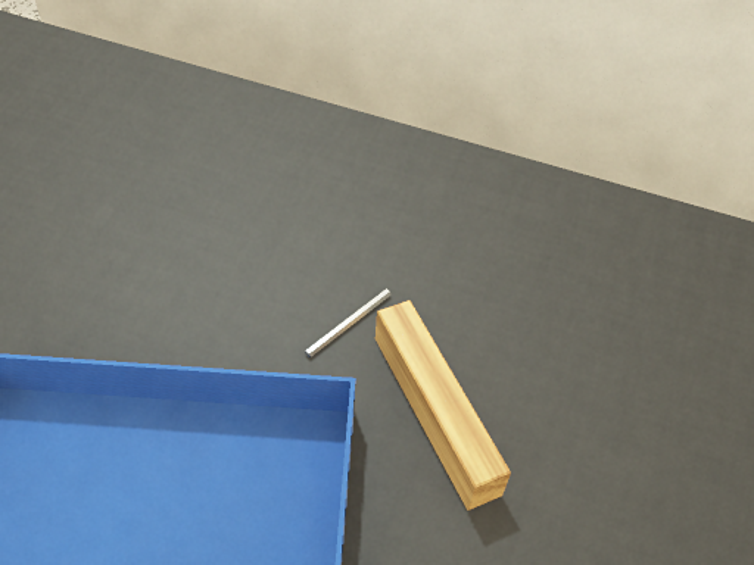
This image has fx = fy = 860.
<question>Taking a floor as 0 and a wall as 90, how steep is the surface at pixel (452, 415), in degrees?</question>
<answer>0 deg</answer>
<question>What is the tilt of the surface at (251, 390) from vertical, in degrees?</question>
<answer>0 deg</answer>
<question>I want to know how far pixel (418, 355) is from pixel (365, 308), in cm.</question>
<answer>5.1cm</answer>
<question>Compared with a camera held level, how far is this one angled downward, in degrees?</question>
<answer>52 deg</answer>
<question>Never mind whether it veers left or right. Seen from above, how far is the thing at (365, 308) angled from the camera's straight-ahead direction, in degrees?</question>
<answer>42 deg</answer>
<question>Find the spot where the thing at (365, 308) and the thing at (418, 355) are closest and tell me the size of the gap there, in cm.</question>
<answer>1.3cm</answer>
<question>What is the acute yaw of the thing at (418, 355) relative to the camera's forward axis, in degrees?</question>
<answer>28 deg</answer>
